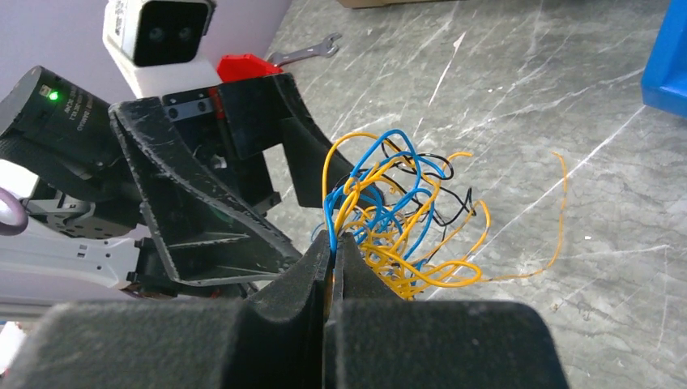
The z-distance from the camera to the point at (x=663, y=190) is 25.3 cm.
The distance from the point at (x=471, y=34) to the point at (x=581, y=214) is 24.9 cm.
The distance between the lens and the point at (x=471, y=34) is 41.6 cm.
